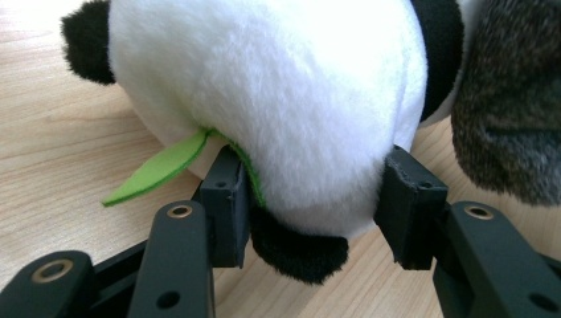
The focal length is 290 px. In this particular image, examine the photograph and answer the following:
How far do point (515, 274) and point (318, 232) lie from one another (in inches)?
2.01

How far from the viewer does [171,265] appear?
53mm

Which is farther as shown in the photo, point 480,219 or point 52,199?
point 52,199

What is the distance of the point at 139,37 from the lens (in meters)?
0.080

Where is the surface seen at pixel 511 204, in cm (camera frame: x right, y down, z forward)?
(21.8, 4.3, 26.9)

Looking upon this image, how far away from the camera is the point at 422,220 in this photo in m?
0.070

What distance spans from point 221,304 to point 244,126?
3.48 inches

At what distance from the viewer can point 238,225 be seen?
0.252 ft

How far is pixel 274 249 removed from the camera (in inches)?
3.43

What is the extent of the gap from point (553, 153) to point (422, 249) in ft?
0.429

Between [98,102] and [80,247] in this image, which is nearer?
[80,247]

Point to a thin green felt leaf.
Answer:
(155,171)

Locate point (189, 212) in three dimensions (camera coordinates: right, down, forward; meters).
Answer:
(-0.022, 0.013, 0.069)

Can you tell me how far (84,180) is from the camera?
130 millimetres

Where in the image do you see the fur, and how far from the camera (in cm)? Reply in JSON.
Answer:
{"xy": [278, 100], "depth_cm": 7.6}

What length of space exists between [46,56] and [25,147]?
0.058 m

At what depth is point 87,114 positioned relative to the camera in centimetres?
14.7

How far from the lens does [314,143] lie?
79mm
